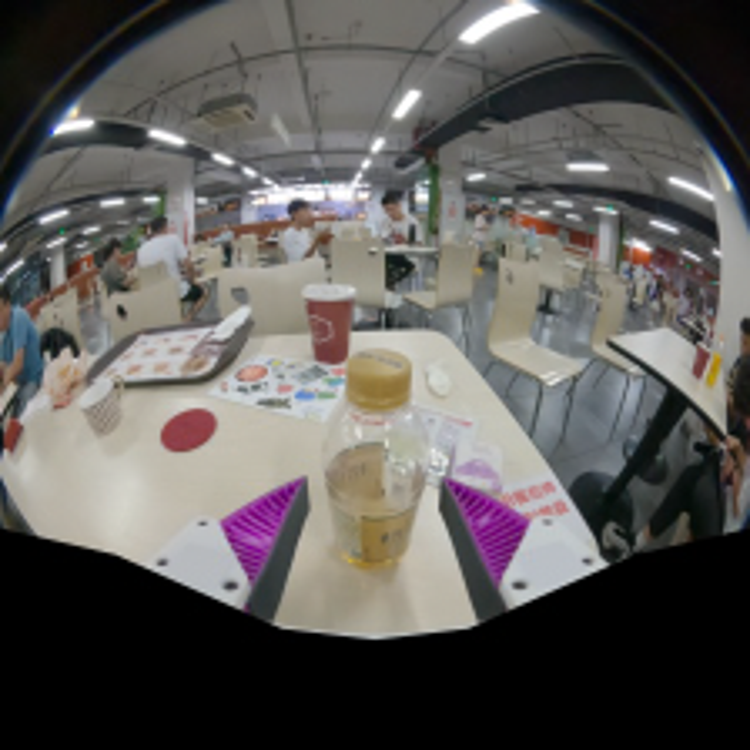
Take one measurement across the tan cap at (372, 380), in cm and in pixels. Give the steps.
Physical span ≈ 2.6 cm
Edges: (349, 380), (410, 380)
Span in pixels = 410 - 349 = 61 px
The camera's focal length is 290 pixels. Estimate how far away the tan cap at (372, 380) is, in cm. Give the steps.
Depth = focal length · physical span / span in pixels = 290 · 2.6 / 61 = 12.4 cm
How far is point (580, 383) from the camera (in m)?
1.968
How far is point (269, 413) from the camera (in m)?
0.380
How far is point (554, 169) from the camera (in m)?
4.572
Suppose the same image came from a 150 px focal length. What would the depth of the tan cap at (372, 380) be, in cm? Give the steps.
Depth = focal length · physical span / span in pixels = 150 · 2.6 / 61 = 6.4 cm
